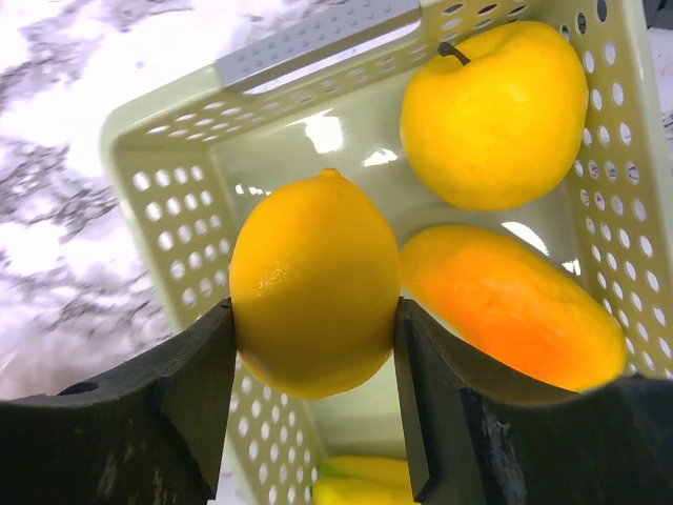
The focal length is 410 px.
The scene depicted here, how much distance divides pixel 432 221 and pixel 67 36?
0.253 meters

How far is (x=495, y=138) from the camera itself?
0.155m

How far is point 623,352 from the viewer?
0.638 ft

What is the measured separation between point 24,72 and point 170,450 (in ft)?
0.983

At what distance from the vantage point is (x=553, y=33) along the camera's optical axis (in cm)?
15.3

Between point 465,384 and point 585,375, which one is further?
point 585,375

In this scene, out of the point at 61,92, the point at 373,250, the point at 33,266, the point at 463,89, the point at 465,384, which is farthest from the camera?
the point at 33,266

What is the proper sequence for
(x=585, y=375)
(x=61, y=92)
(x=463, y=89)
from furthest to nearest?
(x=61, y=92) → (x=585, y=375) → (x=463, y=89)

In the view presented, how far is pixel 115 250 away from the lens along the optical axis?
0.937ft

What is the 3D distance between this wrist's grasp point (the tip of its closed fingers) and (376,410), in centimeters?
15.6

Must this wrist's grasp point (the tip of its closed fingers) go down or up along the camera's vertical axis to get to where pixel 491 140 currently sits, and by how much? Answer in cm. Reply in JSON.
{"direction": "up", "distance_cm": 6.3}

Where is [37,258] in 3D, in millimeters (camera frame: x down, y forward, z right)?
(2, 299, -222)

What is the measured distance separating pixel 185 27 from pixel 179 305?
16.5 cm

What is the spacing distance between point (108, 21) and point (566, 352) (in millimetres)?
314

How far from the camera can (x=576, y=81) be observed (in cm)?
15.0

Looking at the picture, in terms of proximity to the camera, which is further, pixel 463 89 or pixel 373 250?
pixel 463 89

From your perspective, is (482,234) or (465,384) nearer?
(465,384)

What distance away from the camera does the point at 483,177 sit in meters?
0.165

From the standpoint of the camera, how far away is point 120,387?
0.073 m

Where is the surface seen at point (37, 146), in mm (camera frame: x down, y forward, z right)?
(-74, 276, -205)

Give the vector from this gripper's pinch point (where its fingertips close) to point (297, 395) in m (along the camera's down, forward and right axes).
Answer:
(0.028, -0.009, -0.009)

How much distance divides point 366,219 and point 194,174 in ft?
0.461

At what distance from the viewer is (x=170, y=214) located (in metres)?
0.206

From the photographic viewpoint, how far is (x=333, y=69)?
7.25 inches

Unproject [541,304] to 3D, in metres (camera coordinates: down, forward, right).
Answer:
(0.022, 0.187, 0.092)

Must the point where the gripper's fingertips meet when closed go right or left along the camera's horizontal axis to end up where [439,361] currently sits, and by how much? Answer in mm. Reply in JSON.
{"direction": "right", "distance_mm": 27}
